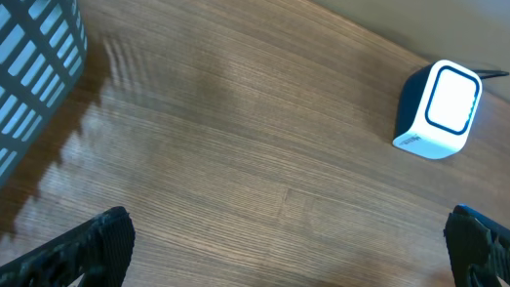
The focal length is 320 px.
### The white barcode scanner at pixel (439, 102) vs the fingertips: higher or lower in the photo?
The white barcode scanner at pixel (439, 102) is higher in the photo.

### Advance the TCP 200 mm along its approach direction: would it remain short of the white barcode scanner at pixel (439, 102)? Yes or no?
Yes.

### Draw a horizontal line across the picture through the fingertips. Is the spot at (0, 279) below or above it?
In the picture, the spot at (0, 279) is below the fingertips.

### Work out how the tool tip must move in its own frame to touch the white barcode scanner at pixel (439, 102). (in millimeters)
The gripper should go 199 mm to the right, 102 mm down and 318 mm forward.

